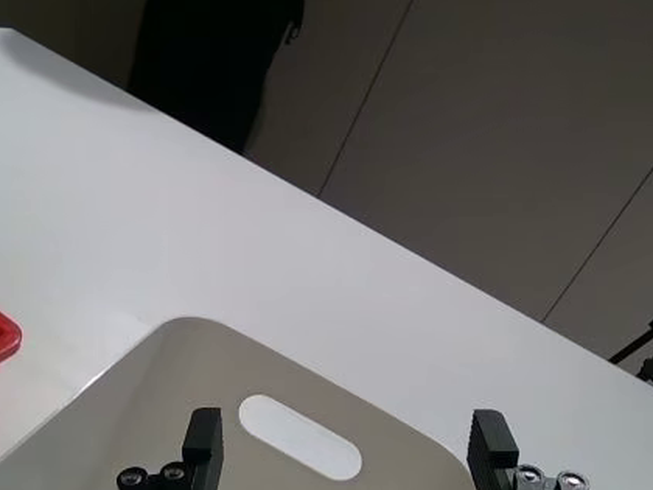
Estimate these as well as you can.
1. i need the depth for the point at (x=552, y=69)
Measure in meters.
around 1.745 meters
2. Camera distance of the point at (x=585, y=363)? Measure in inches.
around 32.4 inches
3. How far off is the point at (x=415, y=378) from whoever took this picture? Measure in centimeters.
around 63.8 centimeters
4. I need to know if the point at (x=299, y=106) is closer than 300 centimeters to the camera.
yes
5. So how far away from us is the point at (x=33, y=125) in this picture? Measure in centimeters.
around 75.1 centimeters
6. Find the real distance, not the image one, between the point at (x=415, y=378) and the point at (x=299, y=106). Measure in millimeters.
around 1478 millimeters
